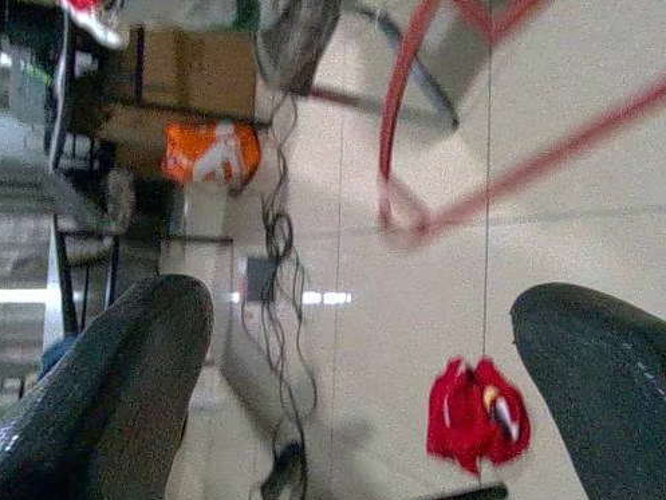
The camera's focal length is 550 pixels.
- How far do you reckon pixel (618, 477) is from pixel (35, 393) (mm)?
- 77mm
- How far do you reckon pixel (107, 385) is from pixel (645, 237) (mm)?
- 867mm
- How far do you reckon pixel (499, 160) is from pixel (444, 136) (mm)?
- 168mm
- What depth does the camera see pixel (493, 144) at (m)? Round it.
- 1.03m
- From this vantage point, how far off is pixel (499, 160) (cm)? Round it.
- 102cm
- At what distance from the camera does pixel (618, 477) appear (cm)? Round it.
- 8cm
